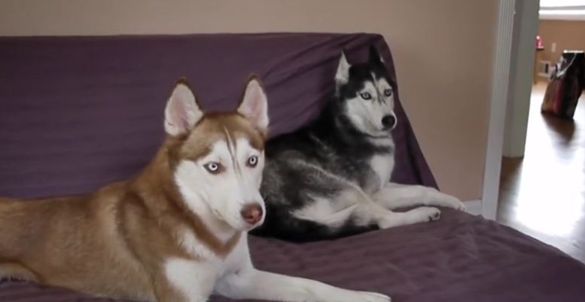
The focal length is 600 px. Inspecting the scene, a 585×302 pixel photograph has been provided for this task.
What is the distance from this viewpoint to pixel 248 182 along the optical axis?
137 cm

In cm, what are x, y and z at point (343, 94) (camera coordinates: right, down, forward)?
(18, -20, 210)

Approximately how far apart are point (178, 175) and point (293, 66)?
872 millimetres

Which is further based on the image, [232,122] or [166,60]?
[166,60]

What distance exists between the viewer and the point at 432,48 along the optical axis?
2.86 meters

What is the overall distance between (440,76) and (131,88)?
1.56m

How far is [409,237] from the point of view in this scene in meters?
1.88

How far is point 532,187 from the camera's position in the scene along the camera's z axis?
377 cm

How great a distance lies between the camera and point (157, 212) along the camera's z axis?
1484 millimetres

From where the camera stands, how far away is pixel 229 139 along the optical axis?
4.54 ft

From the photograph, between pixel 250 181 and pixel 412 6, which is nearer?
pixel 250 181

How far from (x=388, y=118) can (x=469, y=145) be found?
3.99 ft

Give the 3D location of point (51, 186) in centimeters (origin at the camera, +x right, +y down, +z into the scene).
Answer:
(-75, 11, 187)

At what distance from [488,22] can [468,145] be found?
62 cm

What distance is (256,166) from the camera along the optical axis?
1.41 metres

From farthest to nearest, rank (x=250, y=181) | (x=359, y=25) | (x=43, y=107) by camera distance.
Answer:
(x=359, y=25) → (x=43, y=107) → (x=250, y=181)

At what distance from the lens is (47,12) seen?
7.05 feet

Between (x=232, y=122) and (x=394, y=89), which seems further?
(x=394, y=89)

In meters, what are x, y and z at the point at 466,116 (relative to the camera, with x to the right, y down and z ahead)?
(0.87, -0.17, 3.03)

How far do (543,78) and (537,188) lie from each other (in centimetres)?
492

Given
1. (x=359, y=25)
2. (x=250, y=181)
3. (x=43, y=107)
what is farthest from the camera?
(x=359, y=25)

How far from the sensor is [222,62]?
82.9 inches

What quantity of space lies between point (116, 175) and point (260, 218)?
0.78m
